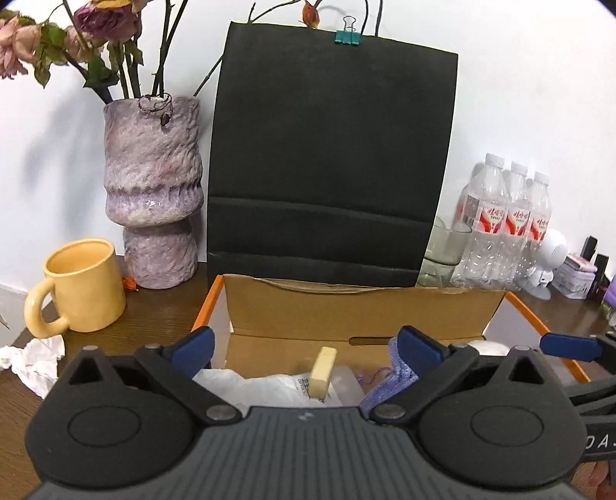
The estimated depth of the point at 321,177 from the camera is 29cm.
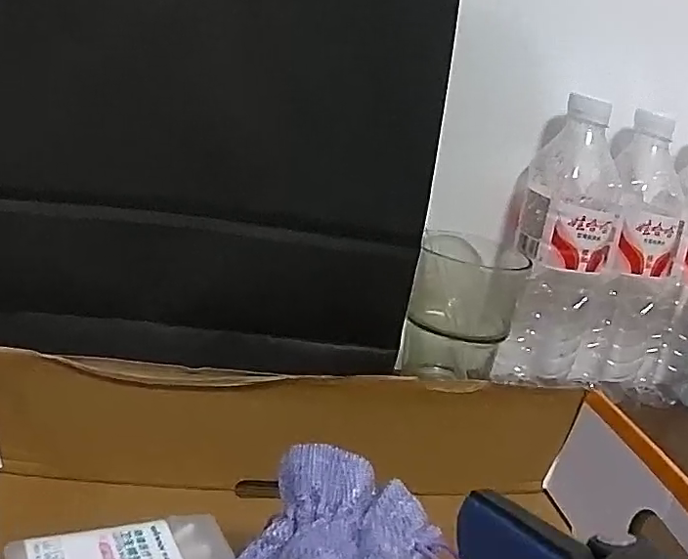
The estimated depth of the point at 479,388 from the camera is 37cm.
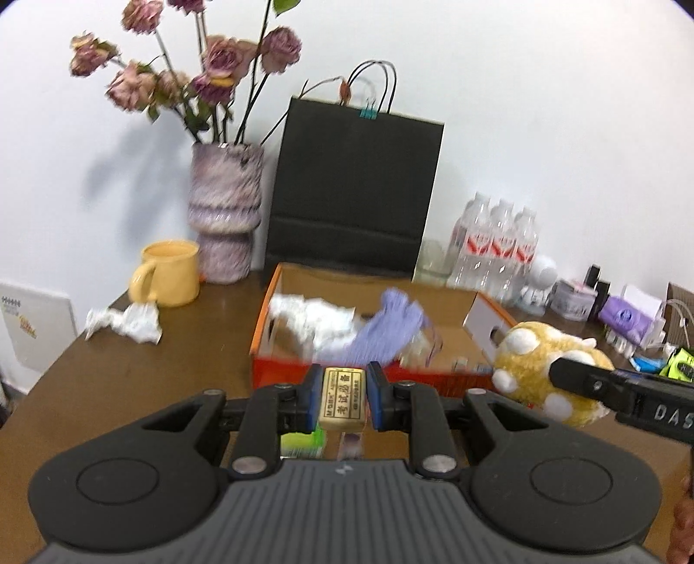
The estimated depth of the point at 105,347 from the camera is 32cm.
